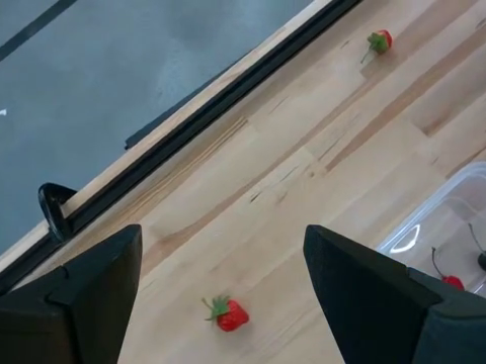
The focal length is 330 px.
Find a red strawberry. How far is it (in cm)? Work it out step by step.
Position in the image: (229, 313)
Edges: (216, 324), (231, 301)
Apparent size = √((231 - 216)² + (324 - 301)²) = 27 px
True size ≈ 2.8 cm
Distance from the camera = focal length × true size / apparent size = 330 × 2.8 / 27 = 34.2 cm
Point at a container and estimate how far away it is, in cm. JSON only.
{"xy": [476, 200], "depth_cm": 35.5}
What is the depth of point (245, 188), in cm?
39.6
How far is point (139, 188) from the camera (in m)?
0.41
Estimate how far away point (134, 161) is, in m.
0.41
